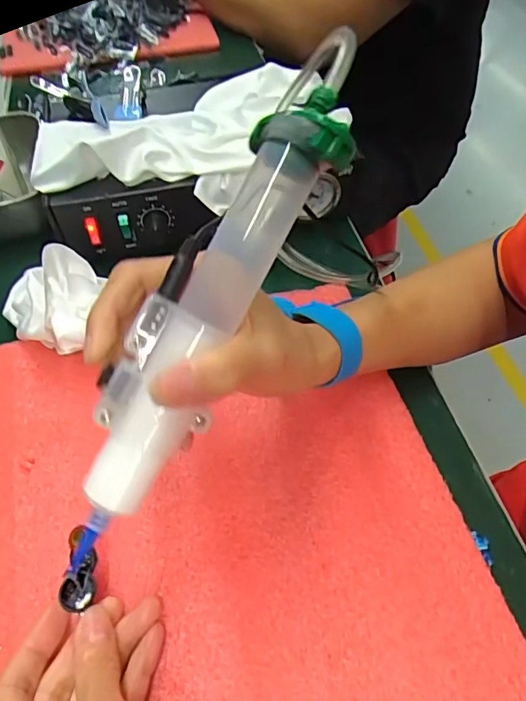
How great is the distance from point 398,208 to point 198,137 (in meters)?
0.670

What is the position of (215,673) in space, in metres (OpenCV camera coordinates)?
(-0.021, 0.144, 0.227)

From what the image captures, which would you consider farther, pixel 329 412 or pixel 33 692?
pixel 329 412

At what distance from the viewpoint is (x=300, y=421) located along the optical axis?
0.300 m

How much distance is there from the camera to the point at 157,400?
0.176 meters

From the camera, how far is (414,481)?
0.916ft

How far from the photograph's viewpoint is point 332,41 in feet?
0.745

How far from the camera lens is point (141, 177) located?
351 mm

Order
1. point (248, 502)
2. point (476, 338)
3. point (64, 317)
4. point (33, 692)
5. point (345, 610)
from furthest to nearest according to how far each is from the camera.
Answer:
point (476, 338), point (64, 317), point (248, 502), point (345, 610), point (33, 692)

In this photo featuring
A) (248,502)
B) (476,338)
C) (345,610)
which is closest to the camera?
(345,610)

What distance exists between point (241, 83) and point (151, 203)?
14.1 cm

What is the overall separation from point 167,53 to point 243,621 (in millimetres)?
589

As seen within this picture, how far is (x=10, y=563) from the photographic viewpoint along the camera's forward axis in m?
0.253

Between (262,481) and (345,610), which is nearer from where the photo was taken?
(345,610)

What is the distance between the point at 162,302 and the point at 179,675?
0.546ft

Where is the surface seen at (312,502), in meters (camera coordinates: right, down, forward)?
(0.027, 0.082, 0.273)

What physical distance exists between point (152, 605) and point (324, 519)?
94 mm

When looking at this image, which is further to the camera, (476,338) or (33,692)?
(476,338)

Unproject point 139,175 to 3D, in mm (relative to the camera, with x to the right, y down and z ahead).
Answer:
(-85, -120, 349)

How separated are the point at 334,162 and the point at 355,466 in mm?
167

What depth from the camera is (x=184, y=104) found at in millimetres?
445

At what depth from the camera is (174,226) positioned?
0.383 metres

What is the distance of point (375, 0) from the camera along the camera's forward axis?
1.791 feet
